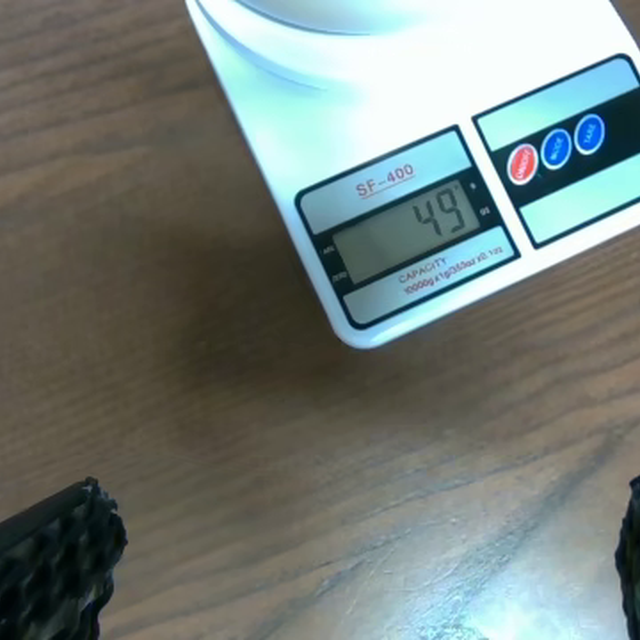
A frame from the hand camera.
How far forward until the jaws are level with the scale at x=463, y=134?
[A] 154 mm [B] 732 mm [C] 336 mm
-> A
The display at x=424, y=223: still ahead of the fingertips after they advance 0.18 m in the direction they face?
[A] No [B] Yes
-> A
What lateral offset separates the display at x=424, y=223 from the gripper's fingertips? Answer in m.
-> Right 0.018 m.
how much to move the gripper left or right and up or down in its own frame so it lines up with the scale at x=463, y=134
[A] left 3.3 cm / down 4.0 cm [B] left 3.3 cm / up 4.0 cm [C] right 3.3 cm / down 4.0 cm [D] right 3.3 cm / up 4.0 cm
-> D
